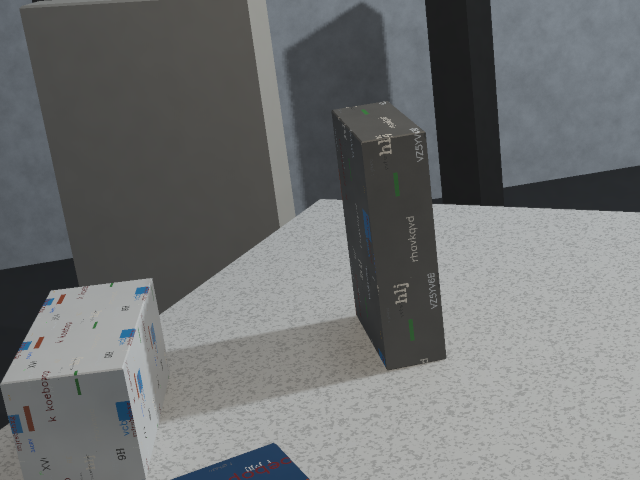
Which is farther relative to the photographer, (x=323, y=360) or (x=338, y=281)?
(x=338, y=281)

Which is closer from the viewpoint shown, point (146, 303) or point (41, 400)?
point (41, 400)

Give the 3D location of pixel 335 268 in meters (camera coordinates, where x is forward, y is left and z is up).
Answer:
(0.897, -0.013, -0.024)

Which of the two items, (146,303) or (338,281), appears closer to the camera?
(146,303)

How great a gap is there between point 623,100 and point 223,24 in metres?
1.935

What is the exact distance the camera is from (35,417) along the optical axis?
607mm

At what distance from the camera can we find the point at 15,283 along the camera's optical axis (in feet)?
10.068

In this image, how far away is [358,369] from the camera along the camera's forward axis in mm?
721

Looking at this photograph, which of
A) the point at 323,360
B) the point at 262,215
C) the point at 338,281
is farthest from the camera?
the point at 262,215

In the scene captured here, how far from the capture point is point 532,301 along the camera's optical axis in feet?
2.585

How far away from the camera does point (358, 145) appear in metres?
0.670

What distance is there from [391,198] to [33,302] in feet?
7.843

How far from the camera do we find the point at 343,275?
88.0cm

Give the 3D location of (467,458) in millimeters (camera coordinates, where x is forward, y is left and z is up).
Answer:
(603, -82, -122)

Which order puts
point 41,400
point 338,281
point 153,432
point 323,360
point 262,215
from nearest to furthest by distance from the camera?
point 41,400 < point 153,432 < point 323,360 < point 338,281 < point 262,215

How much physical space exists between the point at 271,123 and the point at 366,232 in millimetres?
1070

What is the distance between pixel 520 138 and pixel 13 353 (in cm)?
162.5

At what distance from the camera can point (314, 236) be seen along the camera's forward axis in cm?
97.7

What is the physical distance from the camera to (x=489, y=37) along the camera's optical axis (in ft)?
9.189

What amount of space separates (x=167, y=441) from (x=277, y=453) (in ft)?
0.375

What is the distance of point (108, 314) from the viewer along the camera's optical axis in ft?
2.209

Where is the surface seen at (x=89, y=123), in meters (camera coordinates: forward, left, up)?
(1.896, 0.405, 0.205)

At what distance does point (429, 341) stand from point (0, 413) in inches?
71.12
